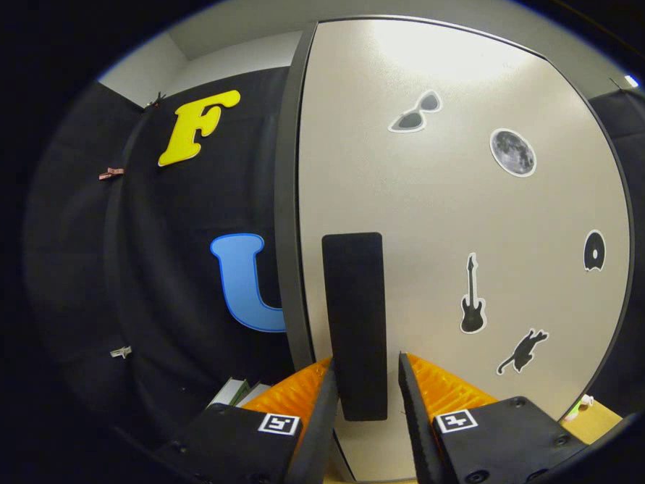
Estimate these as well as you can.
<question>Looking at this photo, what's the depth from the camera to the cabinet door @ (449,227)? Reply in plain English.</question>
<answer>It's 129 mm away.</answer>
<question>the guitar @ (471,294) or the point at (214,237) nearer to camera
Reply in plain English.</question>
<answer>Pretty sure it's the guitar @ (471,294).</answer>
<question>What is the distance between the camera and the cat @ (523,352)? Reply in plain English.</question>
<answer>The depth is 115 mm.</answer>
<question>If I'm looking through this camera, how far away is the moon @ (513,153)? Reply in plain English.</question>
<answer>Close to 123 mm.</answer>
